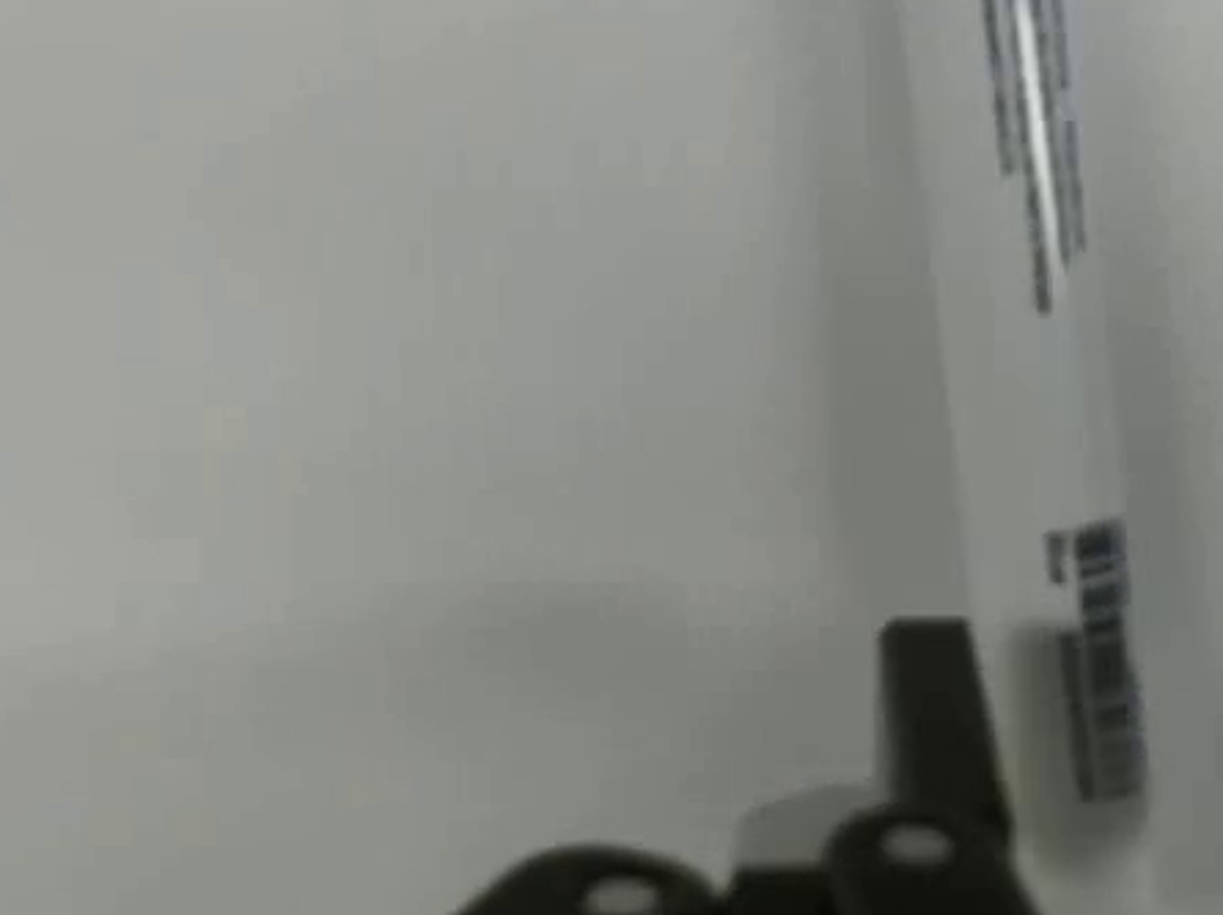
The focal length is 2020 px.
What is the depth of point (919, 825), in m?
0.129
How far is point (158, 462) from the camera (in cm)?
19.4
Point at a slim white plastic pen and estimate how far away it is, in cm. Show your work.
Position in the image: (1012, 218)
Edges: (924, 204), (1083, 187)
Apparent span = √((1083 - 924)² + (204 - 187)²) = 160 px
Actual span ≈ 1.4 cm
Depth = focal length · actual span / apparent span = 2020 · 1.4 / 160 = 17.7 cm
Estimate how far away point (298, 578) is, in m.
0.197
